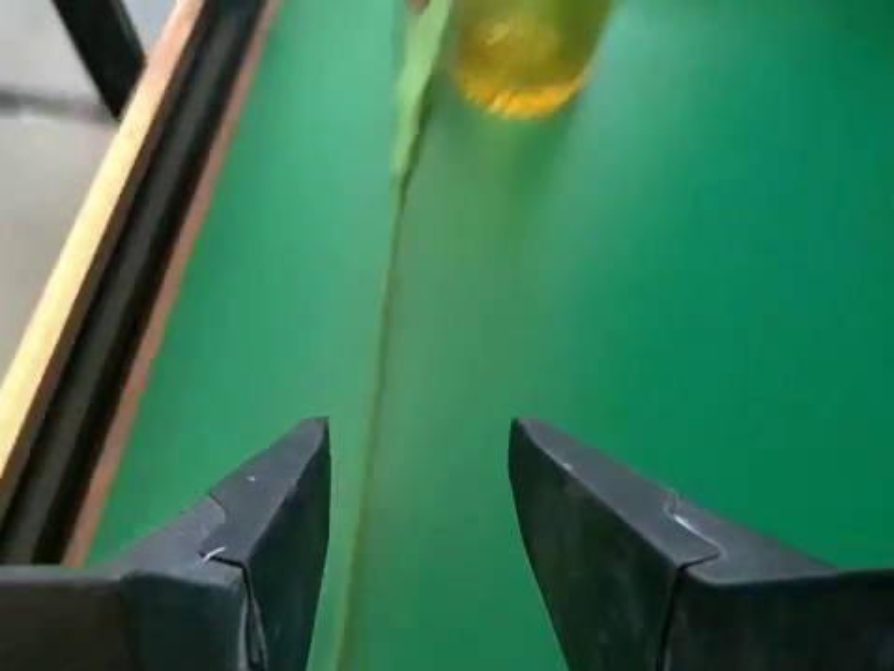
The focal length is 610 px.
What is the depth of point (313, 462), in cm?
8.4
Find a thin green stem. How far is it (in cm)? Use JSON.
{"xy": [388, 320], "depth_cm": 22.1}
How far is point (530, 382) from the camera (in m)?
0.211
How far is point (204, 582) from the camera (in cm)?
5.2
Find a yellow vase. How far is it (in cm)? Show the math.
Pixel: (520, 45)
Edges: (453, 59), (590, 59)
Span in pixels = 590 − 453 = 137 px
Actual span ≈ 5.6 cm
Depth = focal length × actual span ÷ span in pixels = 610 × 5.6 ÷ 137 = 24.9 cm
